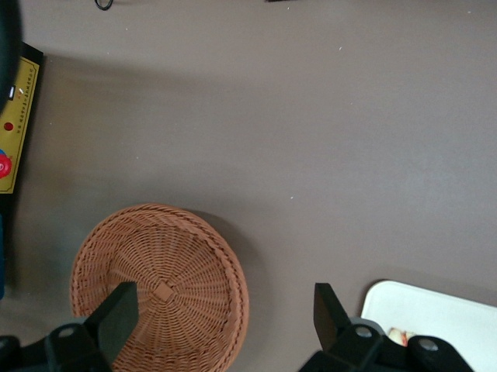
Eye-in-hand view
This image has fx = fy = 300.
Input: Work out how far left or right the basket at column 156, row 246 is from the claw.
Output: From here, 14 cm left.
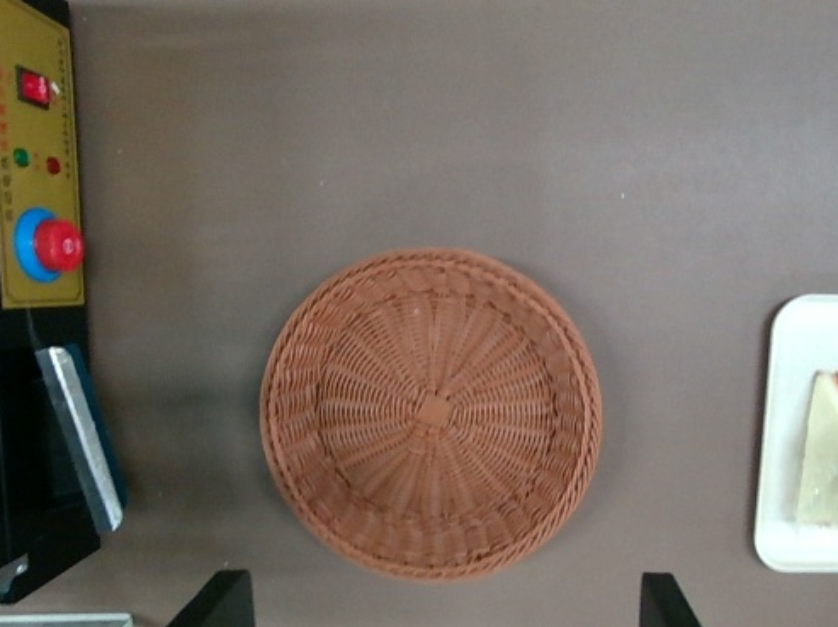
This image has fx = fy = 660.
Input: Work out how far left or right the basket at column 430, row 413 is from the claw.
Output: From here, 5 cm left.
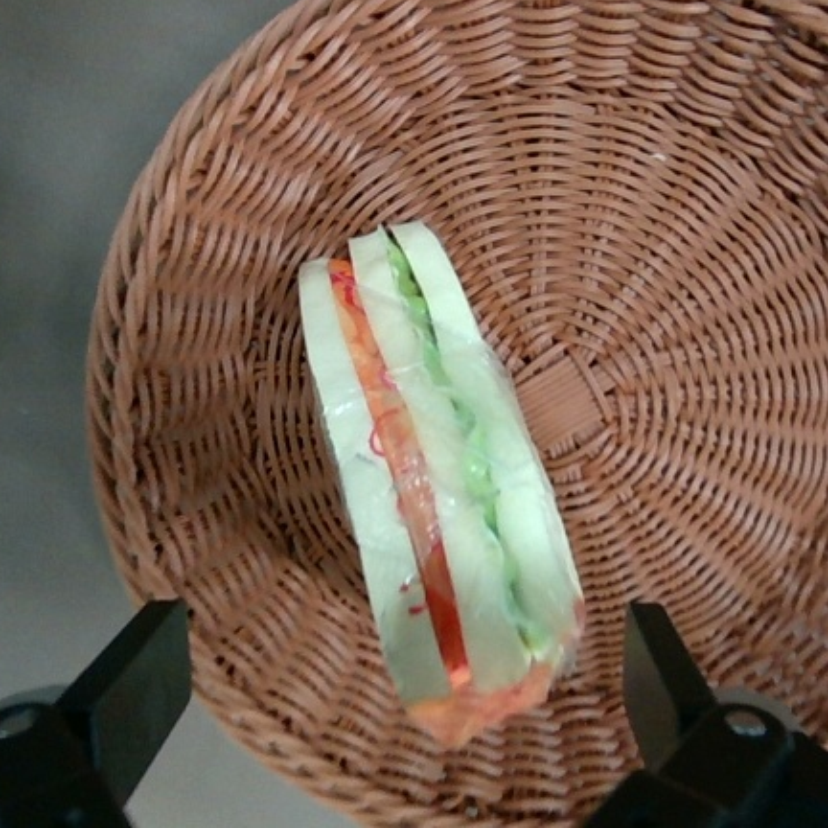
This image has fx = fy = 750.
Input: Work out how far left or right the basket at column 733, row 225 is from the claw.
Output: From here, 10 cm right.
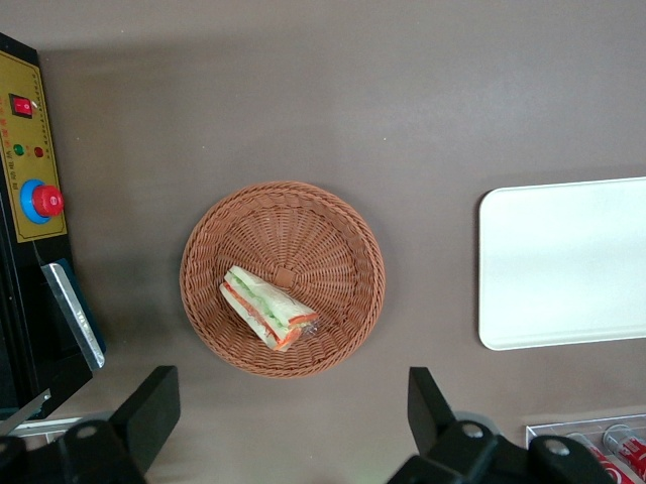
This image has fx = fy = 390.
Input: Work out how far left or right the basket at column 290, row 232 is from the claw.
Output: From here, 4 cm left.
